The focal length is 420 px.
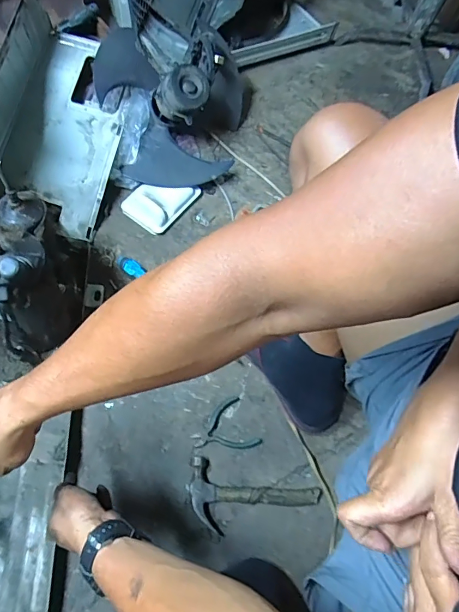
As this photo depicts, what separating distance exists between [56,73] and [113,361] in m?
0.86

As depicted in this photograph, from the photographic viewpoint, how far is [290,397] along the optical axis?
78.8 centimetres

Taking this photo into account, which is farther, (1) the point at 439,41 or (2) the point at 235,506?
(1) the point at 439,41

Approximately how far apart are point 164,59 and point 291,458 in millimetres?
1077

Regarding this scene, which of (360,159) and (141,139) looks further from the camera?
(141,139)

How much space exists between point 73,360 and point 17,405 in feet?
0.23

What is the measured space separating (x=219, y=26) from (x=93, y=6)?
36.1cm

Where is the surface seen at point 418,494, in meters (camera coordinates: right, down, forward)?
(0.135, 0.139, 0.373)

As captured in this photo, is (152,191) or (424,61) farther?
(424,61)

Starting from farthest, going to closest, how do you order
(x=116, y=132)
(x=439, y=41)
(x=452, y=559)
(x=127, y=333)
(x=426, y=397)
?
(x=439, y=41)
(x=116, y=132)
(x=426, y=397)
(x=452, y=559)
(x=127, y=333)

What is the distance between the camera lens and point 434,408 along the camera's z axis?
1.285 ft

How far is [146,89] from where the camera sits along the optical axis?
907 mm

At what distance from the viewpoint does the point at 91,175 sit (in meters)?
0.85

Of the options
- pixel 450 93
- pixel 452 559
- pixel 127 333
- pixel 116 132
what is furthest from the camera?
pixel 116 132

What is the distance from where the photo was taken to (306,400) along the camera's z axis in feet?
2.59

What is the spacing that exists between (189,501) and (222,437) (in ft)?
0.38

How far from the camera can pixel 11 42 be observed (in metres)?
0.74

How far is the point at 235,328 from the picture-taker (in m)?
0.29

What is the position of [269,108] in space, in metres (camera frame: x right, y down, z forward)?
(0.093, -0.541, 1.141)

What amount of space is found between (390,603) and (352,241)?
388 millimetres

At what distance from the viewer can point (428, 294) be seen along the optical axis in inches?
9.23

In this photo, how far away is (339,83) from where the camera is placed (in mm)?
1285

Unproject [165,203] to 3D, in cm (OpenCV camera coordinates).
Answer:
(-15.2, -23.8, 93.0)
